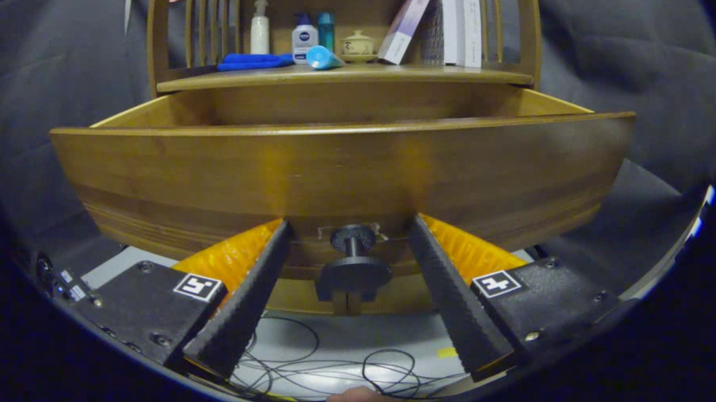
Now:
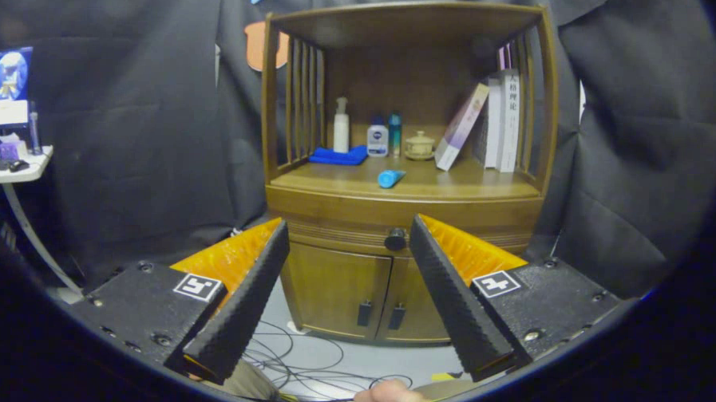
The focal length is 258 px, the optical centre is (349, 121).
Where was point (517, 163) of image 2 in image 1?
[484, 55]
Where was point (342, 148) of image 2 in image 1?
[261, 52]
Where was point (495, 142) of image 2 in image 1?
[453, 33]
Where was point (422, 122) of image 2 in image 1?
[359, 22]
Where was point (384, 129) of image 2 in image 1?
[312, 29]
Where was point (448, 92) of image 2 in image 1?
out of view
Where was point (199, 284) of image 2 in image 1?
on the gripper
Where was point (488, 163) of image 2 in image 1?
[447, 58]
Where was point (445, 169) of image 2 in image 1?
[393, 62]
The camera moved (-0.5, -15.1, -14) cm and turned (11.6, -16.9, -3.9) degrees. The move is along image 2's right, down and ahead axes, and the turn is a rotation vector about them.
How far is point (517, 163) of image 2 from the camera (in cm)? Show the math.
Match in image 1: (484, 55)
Lens distortion: too large to triangulate
Depth ≈ 49.2 cm
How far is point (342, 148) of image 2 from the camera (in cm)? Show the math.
Match in image 1: (261, 52)
Lens distortion: too large to triangulate
Depth ≈ 75.9 cm
